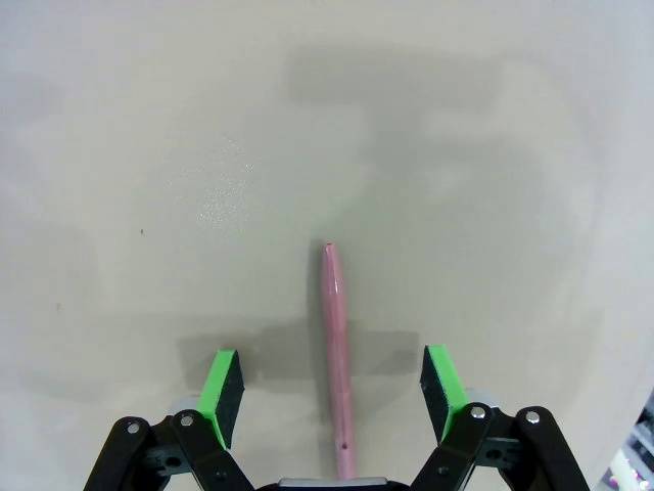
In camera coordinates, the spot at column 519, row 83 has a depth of 124 millimetres.
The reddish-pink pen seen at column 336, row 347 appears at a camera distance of 150 millimetres.
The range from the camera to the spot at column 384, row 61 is 119 millimetres.
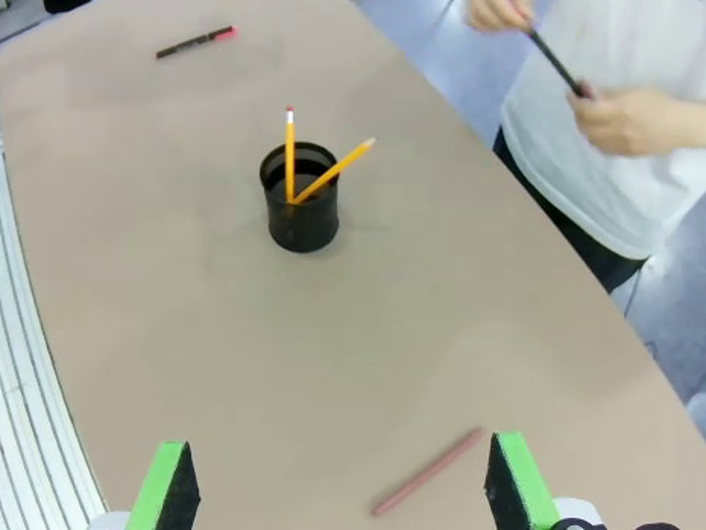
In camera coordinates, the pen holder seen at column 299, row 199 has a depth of 549 millimetres.
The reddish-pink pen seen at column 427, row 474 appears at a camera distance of 508 millimetres.
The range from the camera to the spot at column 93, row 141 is 705 millimetres.
